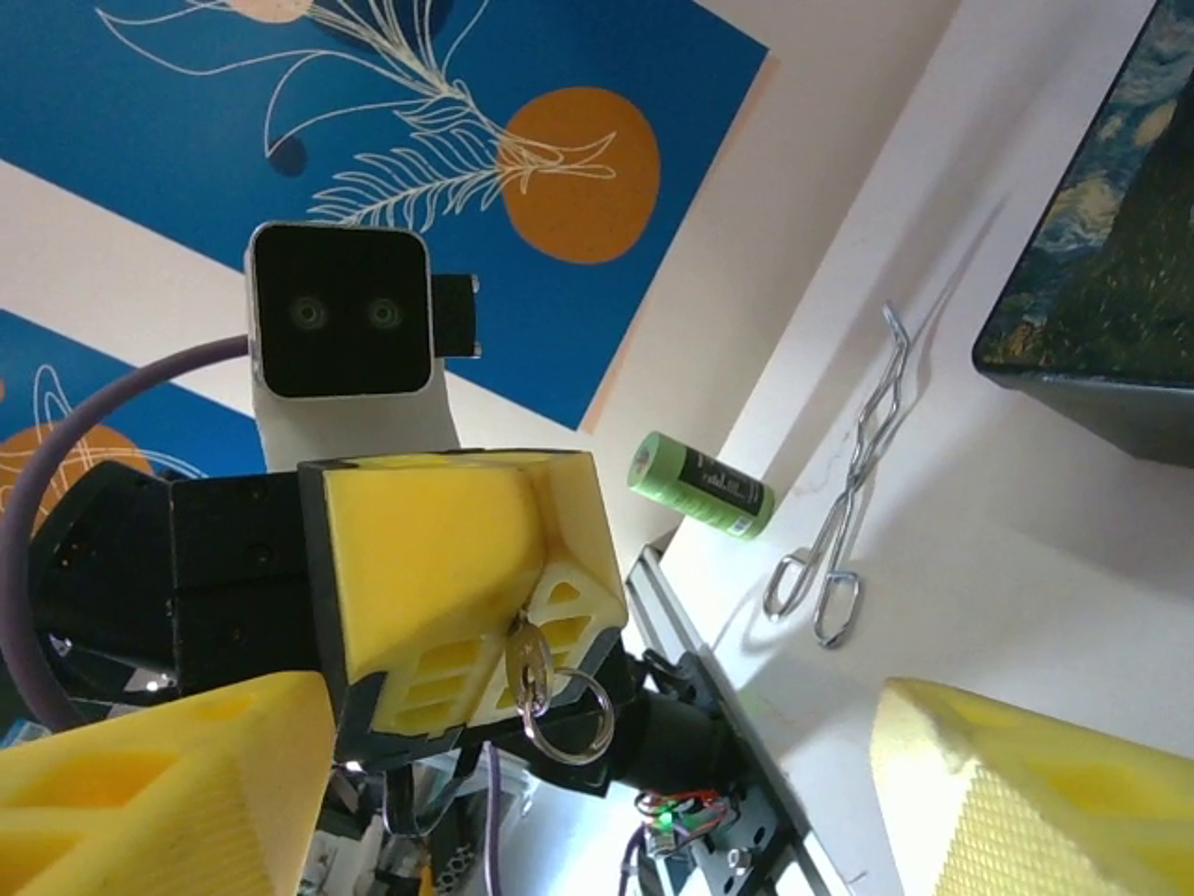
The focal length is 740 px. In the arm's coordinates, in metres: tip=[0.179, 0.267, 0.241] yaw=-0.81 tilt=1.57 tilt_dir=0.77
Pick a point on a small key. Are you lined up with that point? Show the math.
Small key: pixel (528, 652)
Going straight down, the gripper lands: right of the image
Gap right in the image: about -0.015 m
Gap up in the image: about 0.022 m
Image right, in the arm's axes = (cos(yaw), sin(yaw)) = (cos(-0.81), sin(-0.81)) = (0.689, -0.724)
Image up, in the arm's axes = (-sin(yaw), cos(yaw)) = (0.724, 0.689)
Move = gap right * image right + gap up * image up = -0.015 * (0.689, -0.724) + 0.022 * (0.724, 0.689) = (0.006, 0.026) m
Target = tip + move = (0.179, 0.267) + (0.006, 0.026) = (0.185, 0.293) m
Distance to move = sqrt(0.006^2 + 0.026^2) = 0.027 m
Lined up (within 0.02 m)? 0.027 >= 0.02, so no
